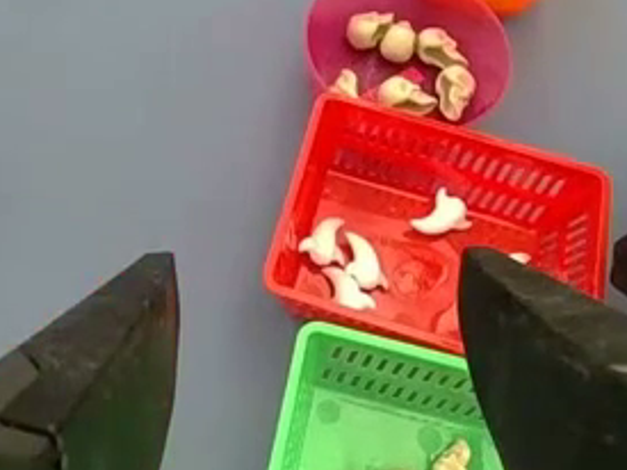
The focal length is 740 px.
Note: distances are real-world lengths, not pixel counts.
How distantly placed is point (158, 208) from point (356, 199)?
0.360 feet

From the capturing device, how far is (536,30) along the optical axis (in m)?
0.489

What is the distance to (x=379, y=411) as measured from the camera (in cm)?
36.9

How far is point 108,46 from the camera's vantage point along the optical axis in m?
0.436

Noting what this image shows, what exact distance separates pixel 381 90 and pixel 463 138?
7.2 cm

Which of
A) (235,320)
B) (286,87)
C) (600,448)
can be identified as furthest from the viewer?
(286,87)

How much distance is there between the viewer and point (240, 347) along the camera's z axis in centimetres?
37.5

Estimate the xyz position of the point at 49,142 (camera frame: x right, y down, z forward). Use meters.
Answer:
(-0.150, -0.052, 0.405)

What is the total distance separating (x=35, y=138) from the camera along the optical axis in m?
0.405

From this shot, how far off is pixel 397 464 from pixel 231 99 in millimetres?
220

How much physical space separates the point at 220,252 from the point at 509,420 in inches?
12.15

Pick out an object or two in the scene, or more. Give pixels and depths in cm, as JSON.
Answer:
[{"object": "green basket", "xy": [375, 443], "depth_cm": 36.3}]

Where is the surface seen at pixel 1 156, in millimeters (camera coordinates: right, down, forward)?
(-175, -44, 397)

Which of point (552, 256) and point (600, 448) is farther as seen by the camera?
point (552, 256)

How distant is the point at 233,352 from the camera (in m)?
0.373

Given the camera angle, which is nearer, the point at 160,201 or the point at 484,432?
the point at 484,432

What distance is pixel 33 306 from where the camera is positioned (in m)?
0.367

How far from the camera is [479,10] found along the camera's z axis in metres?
0.440
